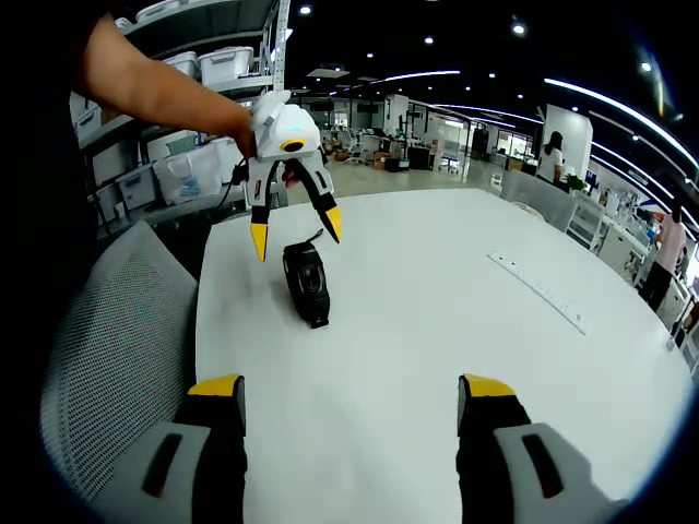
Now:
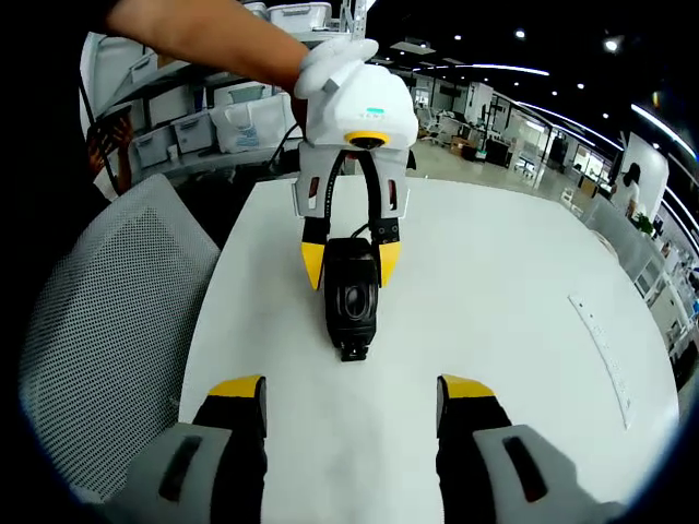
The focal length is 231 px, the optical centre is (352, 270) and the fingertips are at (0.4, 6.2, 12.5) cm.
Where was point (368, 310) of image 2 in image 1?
[320, 284]
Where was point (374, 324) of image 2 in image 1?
[327, 296]
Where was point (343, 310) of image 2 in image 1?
[305, 287]
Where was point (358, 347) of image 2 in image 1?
[321, 316]
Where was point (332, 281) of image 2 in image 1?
[292, 269]
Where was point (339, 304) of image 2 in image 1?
[301, 284]
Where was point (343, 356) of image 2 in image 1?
[312, 325]
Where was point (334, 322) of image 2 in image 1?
[301, 303]
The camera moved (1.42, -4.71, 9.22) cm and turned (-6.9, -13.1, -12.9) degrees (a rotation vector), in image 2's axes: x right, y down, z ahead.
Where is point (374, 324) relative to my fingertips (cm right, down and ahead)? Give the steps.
Same point in image 1: (327, 296)
Lens distortion: small
Corrected for the turn = (327, 296) rotated by (6.9, 13.1, 12.9) degrees = (378, 268)
Disparity in y = 268 - 324 = -56 px
Pixels from centre = 268 - 270 = -2 px
Depth = (focal length × move down - pixels from centre × move ahead) / disparity = (231 × (-4.71) - (-2) × 9.22) / (-56) = (-1088.01 - (-18.44)) / (-56) = -1069.57 / (-56) = 19.1 cm
Right of the camera = (x - centre x) × depth / focal length = (374 - 352) × 19.1 / 231 = 1.8 cm
Down from the camera = (y - centre y) × depth / focal length = (324 - 270) × 19.1 / 231 = 4.5 cm
Offset = (right, down, depth) - fingertips = (1.8, 4.5, 19.1) - (0.4, 6.2, 12.5) = (1.4, -1.7, 6.6) cm
Would closing now pinch that exact spot? no
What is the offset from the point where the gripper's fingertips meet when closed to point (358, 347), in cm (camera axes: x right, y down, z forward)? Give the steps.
Same point in image 1: (321, 316)
Lens distortion: small
Corrected for the turn = (321, 316) rotated by (6.9, 13.1, 12.9) degrees = (368, 285)
Disparity in y = 285 - 347 = -62 px
Pixels from centre = 285 - 270 = 15 px
Depth = (focal length × move down - pixels from centre × move ahead) / disparity = (231 × (-4.71) - 15 × 9.22) / (-62) = (-1088.01 - 138.3) / (-62) = -1226.31 / (-62) = 19.8 cm
Right of the camera ≈ 0.5 cm
Down from the camera ≈ 6.9 cm
Offset = (right, down, depth) - fingertips = (0.5, 6.9, 19.8) - (0.4, 6.2, 12.5) = (0.1, 0.7, 7.3) cm
Would closing now pinch that exact spot? no
